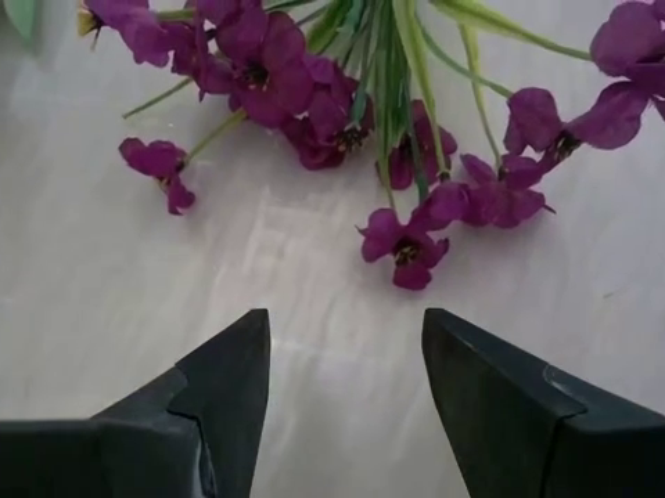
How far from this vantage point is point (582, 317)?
0.156 meters

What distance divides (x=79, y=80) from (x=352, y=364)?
0.173 meters

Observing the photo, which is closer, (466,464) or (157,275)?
(466,464)

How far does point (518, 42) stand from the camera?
205 millimetres

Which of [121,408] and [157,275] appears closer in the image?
[121,408]

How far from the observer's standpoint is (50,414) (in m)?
0.141

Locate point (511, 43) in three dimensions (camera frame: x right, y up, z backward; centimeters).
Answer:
(7.9, 9.2, -20.4)

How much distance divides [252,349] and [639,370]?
0.438 ft

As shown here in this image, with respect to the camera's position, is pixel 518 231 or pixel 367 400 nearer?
pixel 367 400

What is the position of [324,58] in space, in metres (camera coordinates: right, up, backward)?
(-0.003, 0.066, -0.156)

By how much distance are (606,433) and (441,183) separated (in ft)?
0.348

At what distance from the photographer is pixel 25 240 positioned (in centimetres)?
16.5

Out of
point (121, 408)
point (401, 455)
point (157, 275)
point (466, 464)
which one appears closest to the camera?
point (121, 408)

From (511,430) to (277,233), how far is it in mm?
114

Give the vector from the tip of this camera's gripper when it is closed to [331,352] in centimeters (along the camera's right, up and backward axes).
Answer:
(-0.4, -1.4, -4.1)

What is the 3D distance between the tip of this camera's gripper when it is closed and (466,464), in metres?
0.039

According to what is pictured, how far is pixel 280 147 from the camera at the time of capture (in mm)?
182

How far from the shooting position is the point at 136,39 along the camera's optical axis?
128 millimetres

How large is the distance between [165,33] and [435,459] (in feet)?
0.504

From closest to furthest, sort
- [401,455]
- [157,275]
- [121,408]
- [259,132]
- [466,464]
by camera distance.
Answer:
[121,408], [466,464], [401,455], [157,275], [259,132]

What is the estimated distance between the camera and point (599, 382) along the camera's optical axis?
14.8cm

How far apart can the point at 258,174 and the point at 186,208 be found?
1.24 inches

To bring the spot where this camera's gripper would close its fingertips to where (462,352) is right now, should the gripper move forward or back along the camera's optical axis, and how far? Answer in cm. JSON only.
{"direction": "back", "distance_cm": 2.4}

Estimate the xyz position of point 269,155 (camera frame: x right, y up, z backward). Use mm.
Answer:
(-26, 38, -181)

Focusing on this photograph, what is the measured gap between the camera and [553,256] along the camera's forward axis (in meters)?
0.165

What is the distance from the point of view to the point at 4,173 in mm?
176

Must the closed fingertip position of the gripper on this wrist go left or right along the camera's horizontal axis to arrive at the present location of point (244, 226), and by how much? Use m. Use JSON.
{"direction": "left", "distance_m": 0.037}
